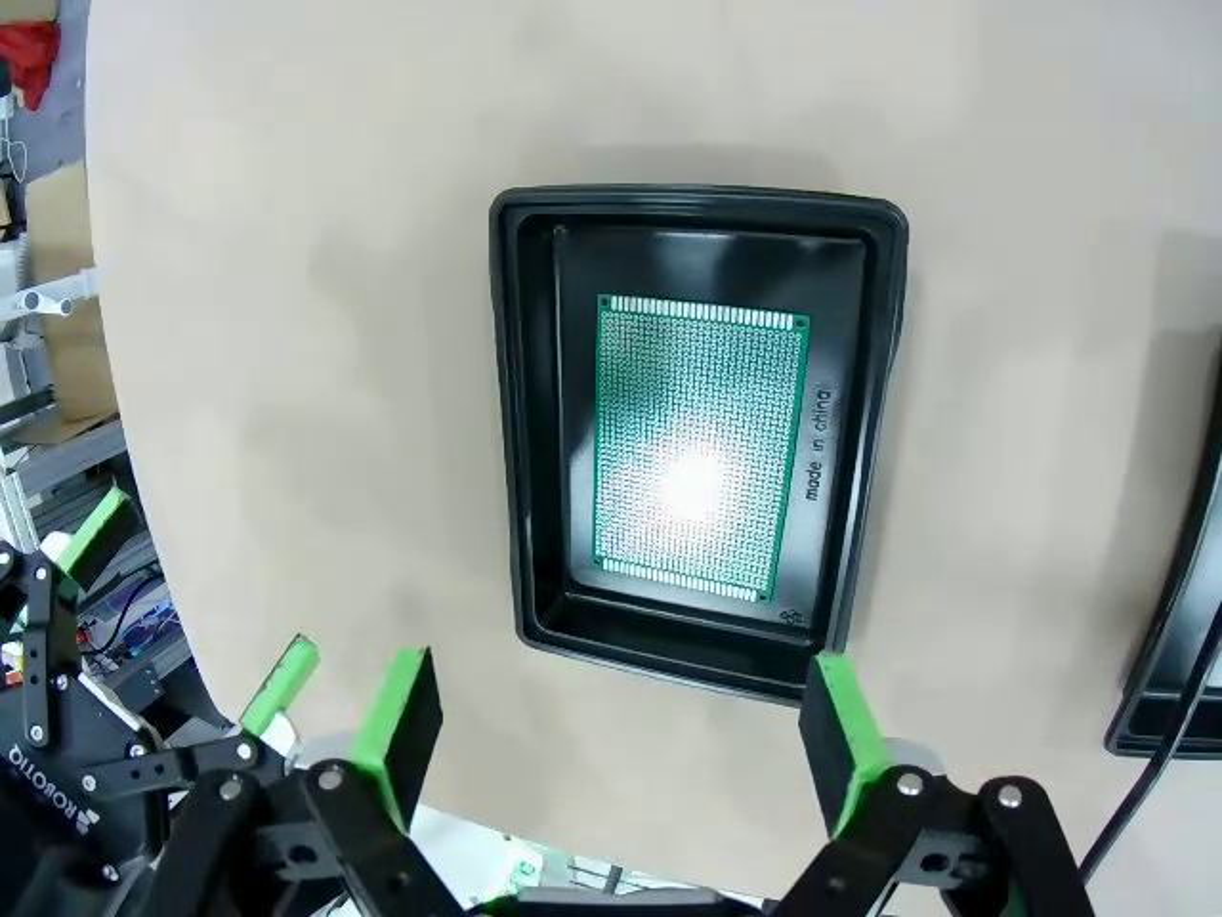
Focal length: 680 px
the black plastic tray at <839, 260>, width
13.6 cm
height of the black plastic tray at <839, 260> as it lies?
3.1 cm
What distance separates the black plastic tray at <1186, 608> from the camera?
21.4 cm
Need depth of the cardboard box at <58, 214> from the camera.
104.0 cm
